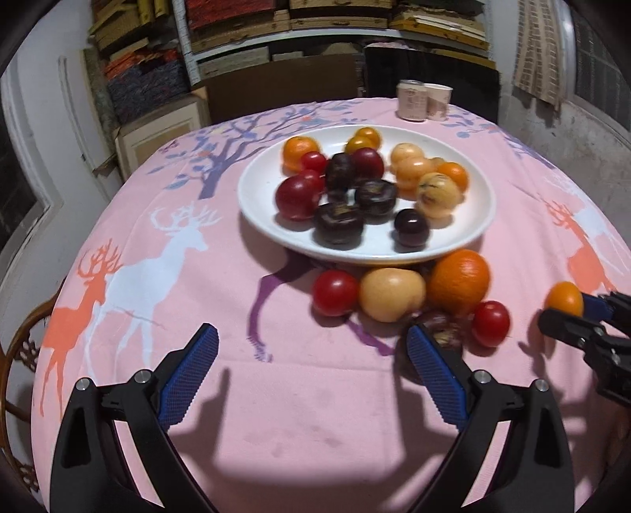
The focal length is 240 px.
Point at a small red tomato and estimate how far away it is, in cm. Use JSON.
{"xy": [336, 289], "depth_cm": 14.3}
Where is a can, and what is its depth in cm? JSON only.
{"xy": [410, 91], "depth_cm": 37.6}
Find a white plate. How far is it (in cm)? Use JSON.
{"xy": [261, 177], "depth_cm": 25.3}
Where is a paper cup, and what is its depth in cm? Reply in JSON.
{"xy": [439, 95], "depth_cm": 38.1}
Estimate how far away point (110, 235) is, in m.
0.244
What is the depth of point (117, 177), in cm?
111.0
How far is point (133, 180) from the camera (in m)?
0.369
